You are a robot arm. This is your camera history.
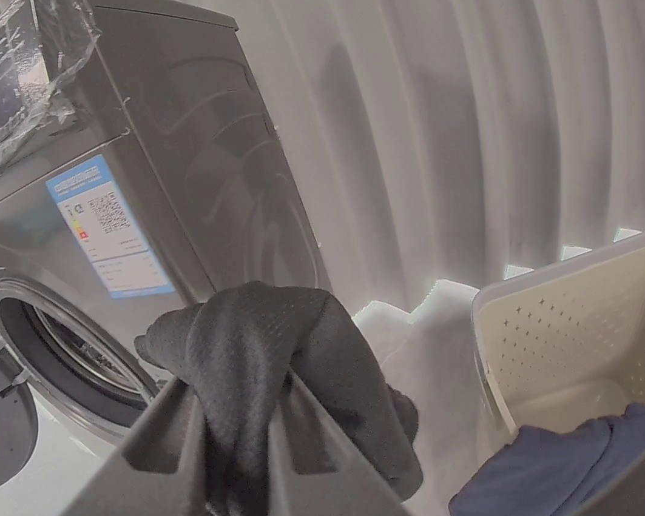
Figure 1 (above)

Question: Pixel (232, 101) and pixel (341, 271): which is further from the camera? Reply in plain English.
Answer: Comparing how far pixel (232, 101) and pixel (341, 271) are from the camera, the farther is pixel (341, 271).

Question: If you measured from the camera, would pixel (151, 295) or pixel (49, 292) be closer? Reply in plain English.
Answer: Of pixel (151, 295) and pixel (49, 292), nearest the camera position is pixel (151, 295).

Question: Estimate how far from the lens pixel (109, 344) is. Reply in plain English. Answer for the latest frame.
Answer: The range from the camera to pixel (109, 344) is 11.1 inches.

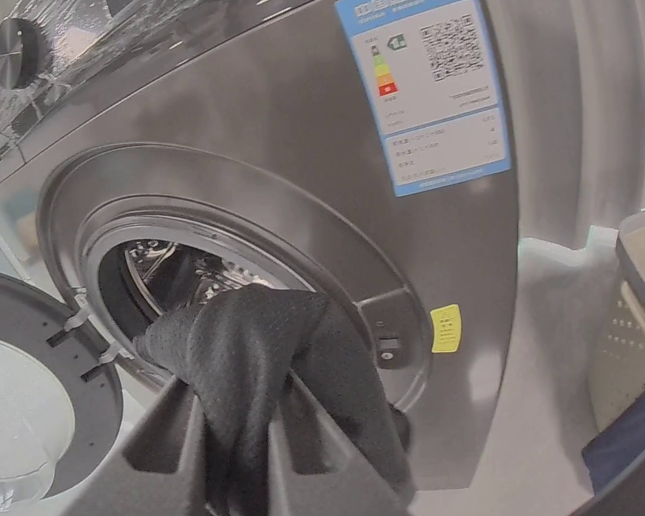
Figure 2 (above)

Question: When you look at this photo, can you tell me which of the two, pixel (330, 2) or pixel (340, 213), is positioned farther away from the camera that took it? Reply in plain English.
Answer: Comparing how far pixel (330, 2) and pixel (340, 213) are from the camera, the farther is pixel (340, 213).

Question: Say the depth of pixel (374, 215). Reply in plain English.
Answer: From the viewpoint of this photo, pixel (374, 215) is 7.6 inches away.

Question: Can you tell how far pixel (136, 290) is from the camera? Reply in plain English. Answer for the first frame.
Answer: Pixel (136, 290) sits 8.3 inches from the camera.

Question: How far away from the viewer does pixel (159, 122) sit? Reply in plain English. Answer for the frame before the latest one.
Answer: Pixel (159, 122) sits 7.7 inches from the camera.

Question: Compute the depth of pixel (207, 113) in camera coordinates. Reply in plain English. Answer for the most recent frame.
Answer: The distance from the camera to pixel (207, 113) is 6.3 inches.

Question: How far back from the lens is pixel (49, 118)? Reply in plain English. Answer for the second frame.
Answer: Looking through the camera, pixel (49, 118) is about 6.6 inches away.

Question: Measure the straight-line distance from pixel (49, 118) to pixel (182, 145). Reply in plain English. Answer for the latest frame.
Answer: The straight-line distance between pixel (49, 118) and pixel (182, 145) is 5.1 inches.

